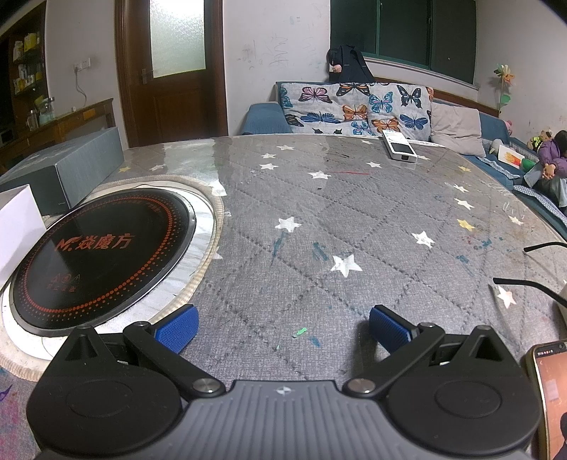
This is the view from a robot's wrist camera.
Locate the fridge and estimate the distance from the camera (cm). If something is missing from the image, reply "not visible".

not visible

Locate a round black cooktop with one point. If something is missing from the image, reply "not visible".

x=99, y=248

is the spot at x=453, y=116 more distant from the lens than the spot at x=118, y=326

Yes

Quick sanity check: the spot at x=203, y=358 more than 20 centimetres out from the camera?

No

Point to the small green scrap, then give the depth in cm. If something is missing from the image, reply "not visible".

x=299, y=332, 15 centimetres

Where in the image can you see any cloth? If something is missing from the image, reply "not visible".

x=354, y=212

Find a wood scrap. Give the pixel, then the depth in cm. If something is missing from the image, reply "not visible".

not visible

